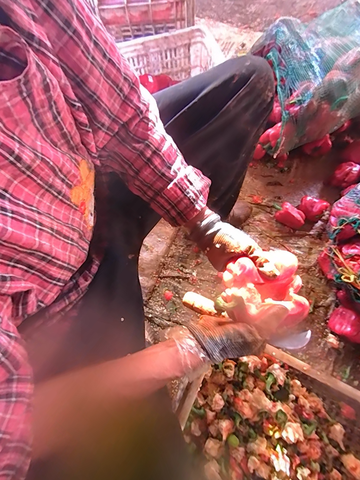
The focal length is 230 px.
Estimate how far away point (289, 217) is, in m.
0.782
